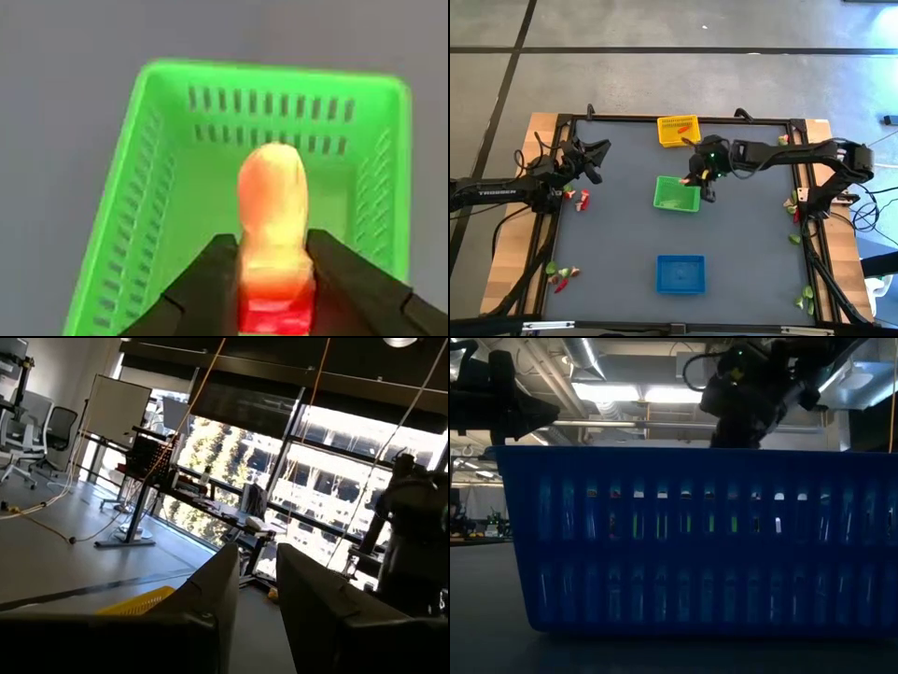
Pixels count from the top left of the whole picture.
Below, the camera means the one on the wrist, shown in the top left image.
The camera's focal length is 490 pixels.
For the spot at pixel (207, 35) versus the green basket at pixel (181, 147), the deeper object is the spot at pixel (207, 35).
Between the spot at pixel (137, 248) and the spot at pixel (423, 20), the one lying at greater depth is the spot at pixel (423, 20).
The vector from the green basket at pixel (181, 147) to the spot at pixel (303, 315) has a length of 16cm.
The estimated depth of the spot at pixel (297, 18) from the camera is 30cm.
